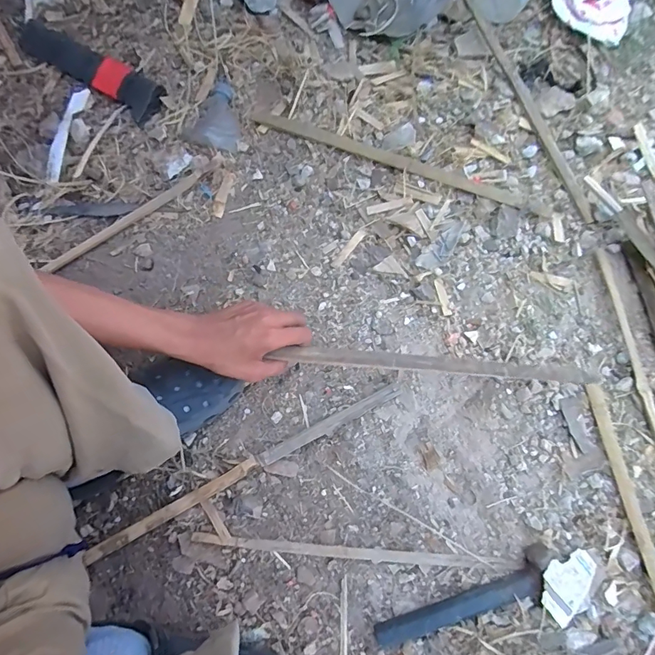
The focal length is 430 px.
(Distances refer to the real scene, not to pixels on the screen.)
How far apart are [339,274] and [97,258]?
1.229 ft

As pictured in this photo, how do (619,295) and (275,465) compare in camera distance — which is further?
(619,295)

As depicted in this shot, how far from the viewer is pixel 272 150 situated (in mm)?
715

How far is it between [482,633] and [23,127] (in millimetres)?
990

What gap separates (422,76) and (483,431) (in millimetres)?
595

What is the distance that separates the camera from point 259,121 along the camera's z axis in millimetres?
720

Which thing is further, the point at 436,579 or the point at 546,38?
the point at 546,38

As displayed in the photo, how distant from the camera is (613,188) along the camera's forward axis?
26.72 inches

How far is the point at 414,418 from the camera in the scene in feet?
1.948

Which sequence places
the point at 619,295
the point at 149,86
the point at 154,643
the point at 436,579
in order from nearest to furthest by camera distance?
the point at 154,643, the point at 436,579, the point at 619,295, the point at 149,86

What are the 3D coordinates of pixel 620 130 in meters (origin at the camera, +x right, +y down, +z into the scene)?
(0.474, -0.319, 0.693)

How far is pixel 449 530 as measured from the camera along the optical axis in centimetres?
55.3

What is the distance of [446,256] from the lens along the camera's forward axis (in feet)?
2.127

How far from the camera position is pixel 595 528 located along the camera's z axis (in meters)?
0.544

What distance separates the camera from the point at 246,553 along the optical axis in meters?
0.543

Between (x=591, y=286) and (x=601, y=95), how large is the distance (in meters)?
0.343

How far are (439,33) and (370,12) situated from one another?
0.132 metres

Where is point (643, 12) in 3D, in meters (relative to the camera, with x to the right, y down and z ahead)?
(0.547, -0.544, 0.739)

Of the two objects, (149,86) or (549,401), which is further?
(149,86)

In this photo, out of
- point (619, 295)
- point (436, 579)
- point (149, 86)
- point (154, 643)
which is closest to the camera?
point (154, 643)

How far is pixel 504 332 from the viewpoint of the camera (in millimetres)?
616

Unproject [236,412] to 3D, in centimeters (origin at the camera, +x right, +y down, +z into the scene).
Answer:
(-12.9, 12.0, 60.5)

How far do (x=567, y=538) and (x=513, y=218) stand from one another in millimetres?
453
